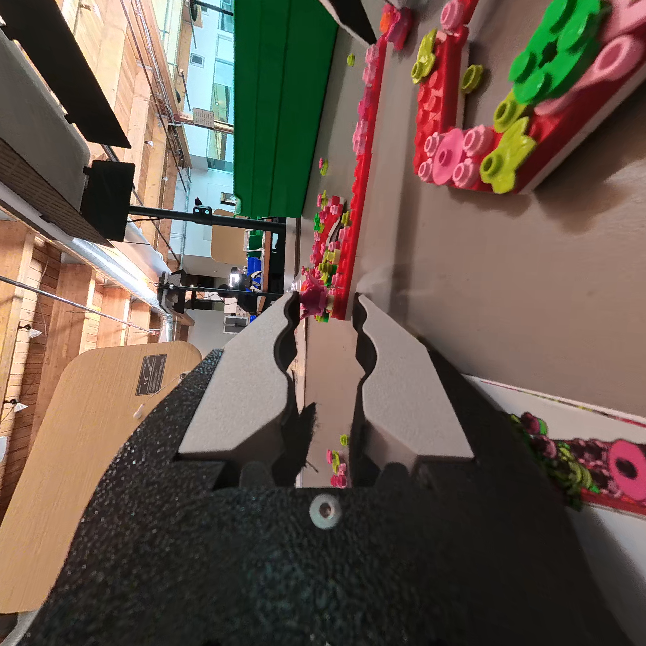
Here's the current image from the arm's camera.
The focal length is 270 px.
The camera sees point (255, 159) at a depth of 353 millimetres.
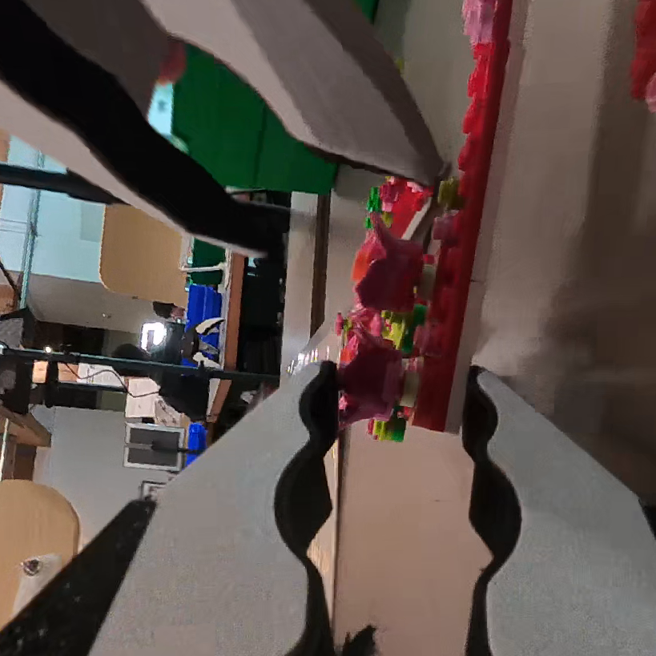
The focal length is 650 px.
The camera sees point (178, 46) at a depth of 177 millimetres.
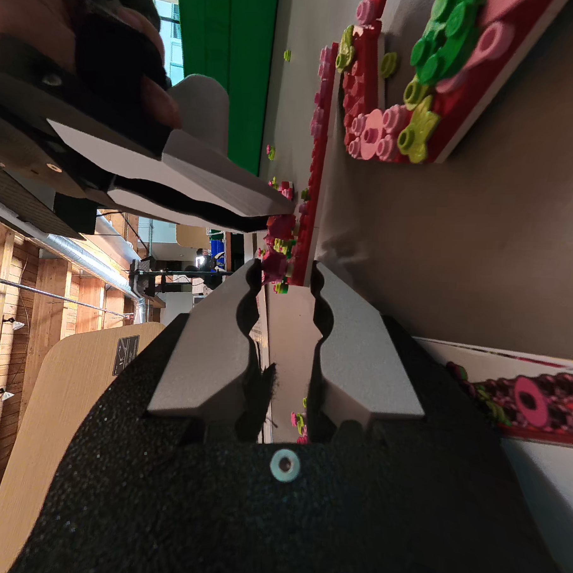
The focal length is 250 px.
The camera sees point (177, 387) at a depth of 68 millimetres.
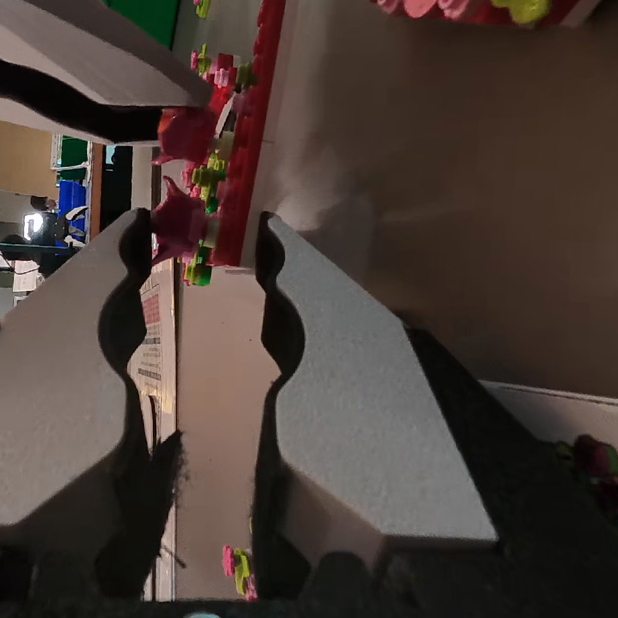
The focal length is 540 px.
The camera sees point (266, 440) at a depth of 76 millimetres.
